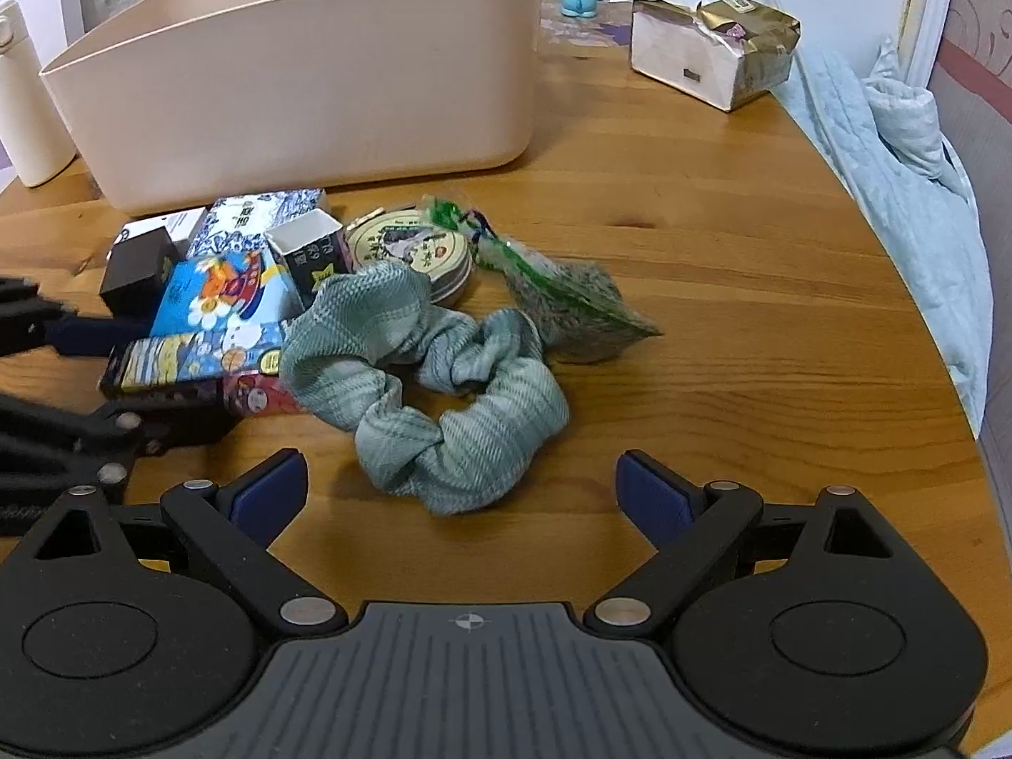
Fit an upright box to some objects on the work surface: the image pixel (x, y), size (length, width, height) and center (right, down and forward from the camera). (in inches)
- green scrunchie: [382, 313]; [3.1, 2.1, 2.5]; [-0.8, 0.3, 6.2] in

